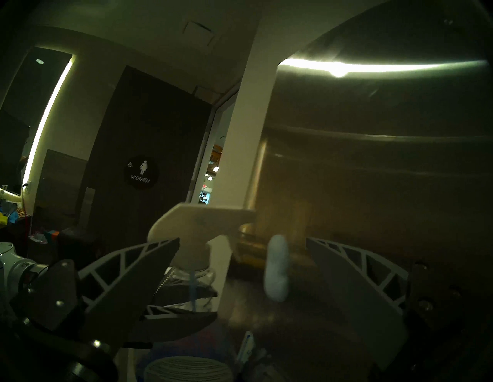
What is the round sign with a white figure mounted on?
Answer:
A dark door
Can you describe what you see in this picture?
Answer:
Your open gripper jaws are in front of a shiny metal surface with a small pale, rounded object between them, in a dim space with a dark restroom door and a glowing strip of light on the left.
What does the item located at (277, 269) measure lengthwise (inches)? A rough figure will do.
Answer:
3 inches
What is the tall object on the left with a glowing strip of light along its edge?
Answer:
A lighted mirror
